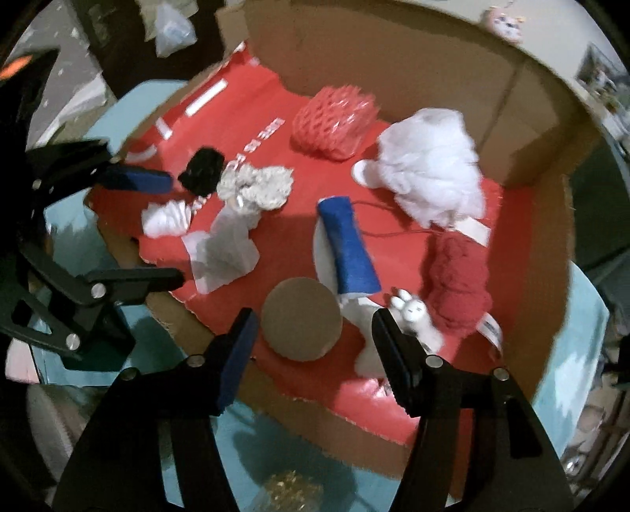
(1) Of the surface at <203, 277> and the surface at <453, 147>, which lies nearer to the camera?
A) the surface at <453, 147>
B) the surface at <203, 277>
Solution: A
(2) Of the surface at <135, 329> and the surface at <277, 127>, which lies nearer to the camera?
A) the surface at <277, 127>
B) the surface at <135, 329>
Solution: B
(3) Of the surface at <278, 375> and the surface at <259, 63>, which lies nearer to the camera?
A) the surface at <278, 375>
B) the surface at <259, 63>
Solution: A
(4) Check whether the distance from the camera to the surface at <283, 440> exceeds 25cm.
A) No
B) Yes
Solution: A
